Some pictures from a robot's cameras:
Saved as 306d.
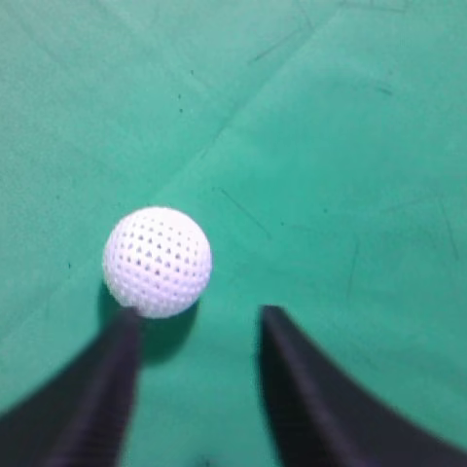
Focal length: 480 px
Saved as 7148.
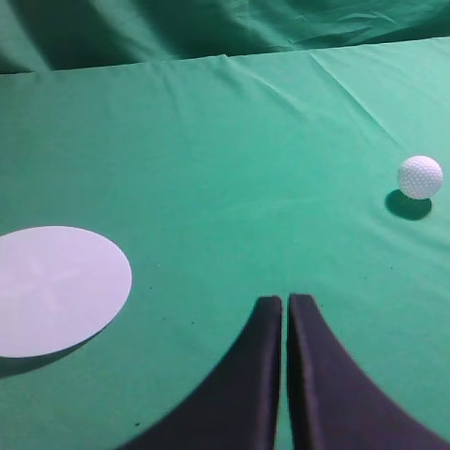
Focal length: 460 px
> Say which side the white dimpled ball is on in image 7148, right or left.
Right
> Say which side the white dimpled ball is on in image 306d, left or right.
Left
